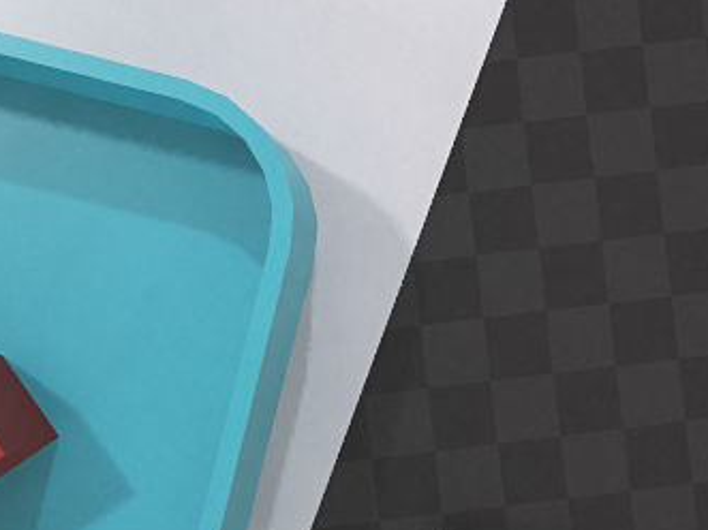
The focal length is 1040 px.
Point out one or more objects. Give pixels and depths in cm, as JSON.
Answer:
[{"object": "tray", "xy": [118, 351], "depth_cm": 29.3}]

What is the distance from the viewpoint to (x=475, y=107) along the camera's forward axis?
290mm

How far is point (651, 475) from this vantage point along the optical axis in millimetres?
281

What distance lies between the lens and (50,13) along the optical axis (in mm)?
301

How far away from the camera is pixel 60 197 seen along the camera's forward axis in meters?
0.296

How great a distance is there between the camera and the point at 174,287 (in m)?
0.292
